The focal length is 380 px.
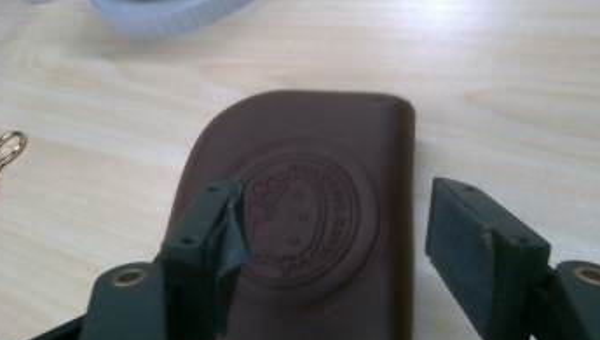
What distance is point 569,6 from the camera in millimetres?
173

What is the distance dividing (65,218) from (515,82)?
0.732 feet

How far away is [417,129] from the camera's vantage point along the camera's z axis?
16.3 cm

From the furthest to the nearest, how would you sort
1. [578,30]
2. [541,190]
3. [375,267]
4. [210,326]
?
[578,30] → [541,190] → [375,267] → [210,326]

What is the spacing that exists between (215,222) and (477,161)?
4.45 inches

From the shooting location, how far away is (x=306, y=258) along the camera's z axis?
120mm

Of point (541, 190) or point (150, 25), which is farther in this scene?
point (150, 25)

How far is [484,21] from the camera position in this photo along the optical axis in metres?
0.182

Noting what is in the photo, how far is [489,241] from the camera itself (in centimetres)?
7.3

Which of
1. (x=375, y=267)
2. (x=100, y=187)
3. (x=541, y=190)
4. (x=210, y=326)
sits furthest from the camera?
(x=100, y=187)

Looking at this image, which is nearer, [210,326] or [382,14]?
[210,326]

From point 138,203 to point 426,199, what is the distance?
134mm

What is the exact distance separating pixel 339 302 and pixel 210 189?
52 millimetres

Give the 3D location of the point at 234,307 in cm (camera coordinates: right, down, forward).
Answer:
(-2.1, 4.4, 11.9)

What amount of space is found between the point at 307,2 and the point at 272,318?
183 mm

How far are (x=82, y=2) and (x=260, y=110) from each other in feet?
0.800

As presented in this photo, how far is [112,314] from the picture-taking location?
0.056 meters

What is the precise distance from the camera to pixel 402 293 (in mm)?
113

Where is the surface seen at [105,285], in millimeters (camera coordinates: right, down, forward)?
(-32, 19, 63)

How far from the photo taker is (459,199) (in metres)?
0.085

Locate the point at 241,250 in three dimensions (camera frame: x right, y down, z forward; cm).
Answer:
(-1.3, 1.8, 8.6)

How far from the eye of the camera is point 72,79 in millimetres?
254

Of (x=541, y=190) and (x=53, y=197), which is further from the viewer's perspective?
(x=53, y=197)
